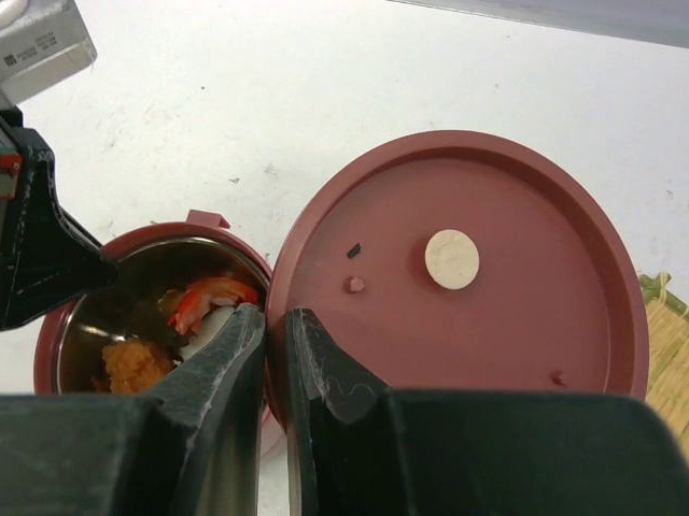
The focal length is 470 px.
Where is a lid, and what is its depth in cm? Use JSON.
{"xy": [453, 260], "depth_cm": 15.8}
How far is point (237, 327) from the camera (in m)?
0.119
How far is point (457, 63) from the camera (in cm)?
49.0
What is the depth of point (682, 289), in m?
0.366
